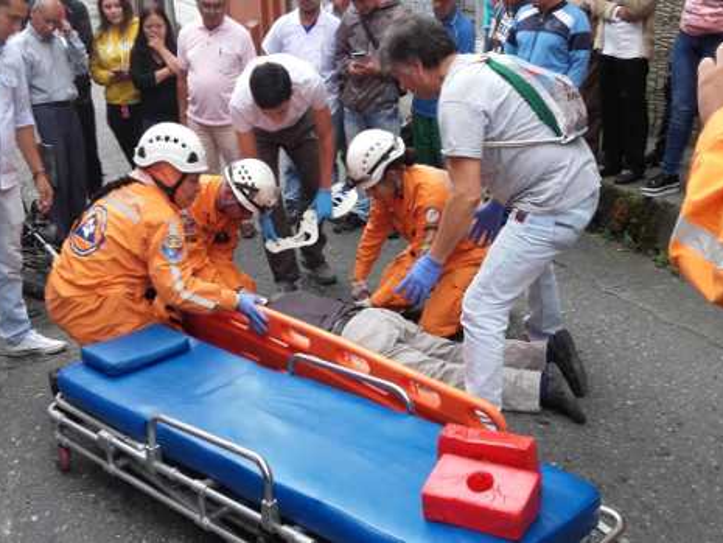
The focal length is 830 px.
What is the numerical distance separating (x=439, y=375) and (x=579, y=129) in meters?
1.23

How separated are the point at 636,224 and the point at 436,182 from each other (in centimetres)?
223

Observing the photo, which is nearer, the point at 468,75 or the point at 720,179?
the point at 720,179

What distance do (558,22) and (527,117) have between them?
2.08 meters

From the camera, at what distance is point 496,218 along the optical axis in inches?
158

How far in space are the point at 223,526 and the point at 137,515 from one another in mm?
631

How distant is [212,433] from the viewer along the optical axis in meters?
2.93

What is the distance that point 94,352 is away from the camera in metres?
3.38

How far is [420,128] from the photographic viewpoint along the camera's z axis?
6295mm

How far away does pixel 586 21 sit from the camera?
5126 millimetres

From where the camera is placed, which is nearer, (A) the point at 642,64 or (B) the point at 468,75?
(B) the point at 468,75

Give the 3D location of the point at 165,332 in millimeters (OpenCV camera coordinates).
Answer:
(-854, 264, 3619)

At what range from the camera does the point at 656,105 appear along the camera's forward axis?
707 centimetres

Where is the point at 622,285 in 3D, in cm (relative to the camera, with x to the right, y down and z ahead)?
(171, 9, 543)

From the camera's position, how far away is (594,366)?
4.38 meters

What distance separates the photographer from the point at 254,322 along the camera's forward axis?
3750mm

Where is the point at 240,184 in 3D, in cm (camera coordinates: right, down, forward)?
(-64, -46, 438)

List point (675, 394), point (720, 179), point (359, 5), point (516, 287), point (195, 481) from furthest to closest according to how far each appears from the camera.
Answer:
point (359, 5) → point (675, 394) → point (516, 287) → point (195, 481) → point (720, 179)

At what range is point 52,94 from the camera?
5.81 metres

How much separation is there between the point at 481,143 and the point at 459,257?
51.5 inches

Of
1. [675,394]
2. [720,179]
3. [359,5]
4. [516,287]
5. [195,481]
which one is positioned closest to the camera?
[720,179]

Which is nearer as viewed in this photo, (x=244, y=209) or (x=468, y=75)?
(x=468, y=75)

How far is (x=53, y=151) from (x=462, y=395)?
405cm
